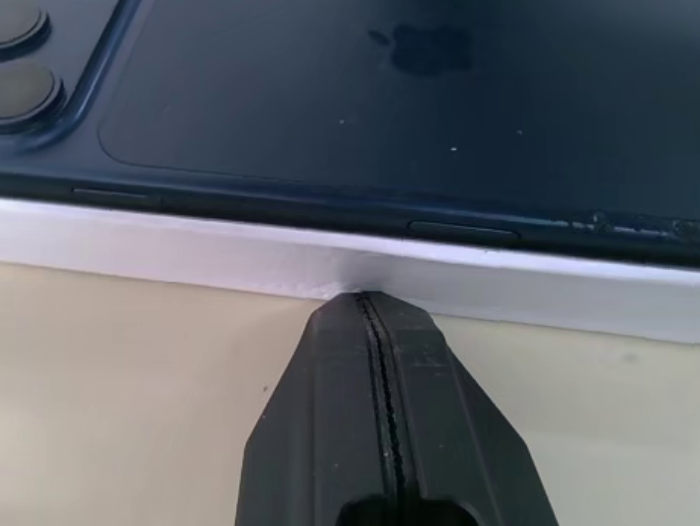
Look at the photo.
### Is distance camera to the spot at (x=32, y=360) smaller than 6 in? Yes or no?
yes

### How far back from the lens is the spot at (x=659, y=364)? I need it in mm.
approximately 103 mm

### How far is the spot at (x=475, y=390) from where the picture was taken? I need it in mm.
approximately 70 mm

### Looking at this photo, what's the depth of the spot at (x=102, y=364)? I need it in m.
approximately 0.098 m

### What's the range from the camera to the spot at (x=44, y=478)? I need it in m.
approximately 0.089 m

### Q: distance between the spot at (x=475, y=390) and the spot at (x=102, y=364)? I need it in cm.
approximately 6.3 cm

